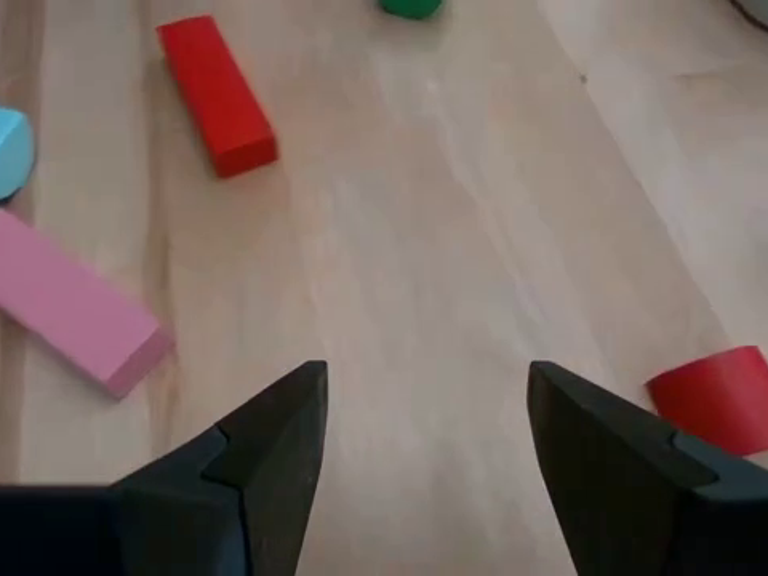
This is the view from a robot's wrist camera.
1. Of two statements, 'the pink bar at <55, 301> is left of the centre' and 'the pink bar at <55, 301> is right of the centre', which is false, the first or the second?
the second
2. With the camera looking straight north, which compass direction, west or east, leads from the red bar at <218, 93> toward the pink bar at <55, 301>?
west
3. With y pointing up, when moving the mouse from the red bar at <218, 93> to the pink bar at <55, 301>, is the vertical offset negative or positive?
negative
